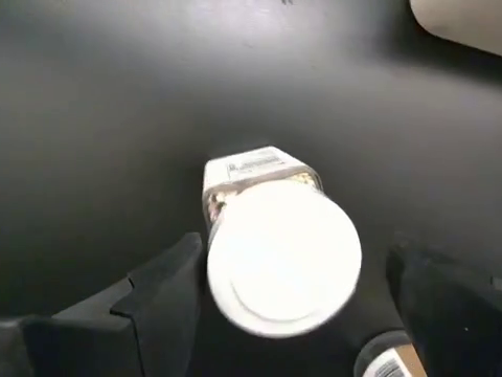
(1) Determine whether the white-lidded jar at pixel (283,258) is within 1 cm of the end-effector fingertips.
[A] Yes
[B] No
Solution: [B]
